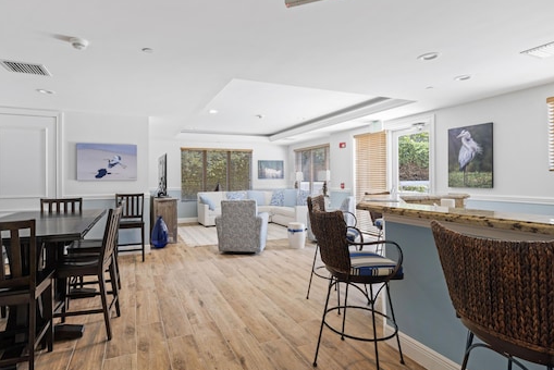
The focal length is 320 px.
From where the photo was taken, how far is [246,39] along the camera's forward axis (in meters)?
2.45

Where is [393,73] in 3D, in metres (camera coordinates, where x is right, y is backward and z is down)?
(1.22, -3.47, -1.18)

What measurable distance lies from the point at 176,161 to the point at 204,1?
23.1ft

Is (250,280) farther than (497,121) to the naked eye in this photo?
No

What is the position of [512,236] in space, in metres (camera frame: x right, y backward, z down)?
(1.10, -1.60, 0.24)

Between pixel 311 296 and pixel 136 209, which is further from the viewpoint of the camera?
pixel 136 209

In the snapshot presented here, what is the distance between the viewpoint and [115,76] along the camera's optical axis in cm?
317

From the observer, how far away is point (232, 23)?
86.0 inches

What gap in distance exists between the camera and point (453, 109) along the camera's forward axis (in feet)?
16.9

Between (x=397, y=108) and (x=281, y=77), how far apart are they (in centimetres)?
256

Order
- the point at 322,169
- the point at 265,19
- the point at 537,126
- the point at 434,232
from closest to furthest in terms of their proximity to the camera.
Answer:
the point at 434,232 < the point at 265,19 < the point at 537,126 < the point at 322,169

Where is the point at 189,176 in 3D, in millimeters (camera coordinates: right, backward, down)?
(-2469, -8698, -230)

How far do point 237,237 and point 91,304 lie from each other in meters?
2.31

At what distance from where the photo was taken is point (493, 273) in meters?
1.07

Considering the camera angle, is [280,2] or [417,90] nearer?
[280,2]

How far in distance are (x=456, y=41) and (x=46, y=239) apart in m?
3.35

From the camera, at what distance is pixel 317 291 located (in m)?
3.37

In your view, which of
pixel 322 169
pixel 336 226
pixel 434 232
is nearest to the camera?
pixel 434 232

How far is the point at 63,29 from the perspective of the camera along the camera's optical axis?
2.15m

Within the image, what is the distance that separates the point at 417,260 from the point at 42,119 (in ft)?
17.0

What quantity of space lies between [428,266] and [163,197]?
5.16 metres

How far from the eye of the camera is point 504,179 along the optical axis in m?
4.57

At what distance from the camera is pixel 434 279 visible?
2002 millimetres
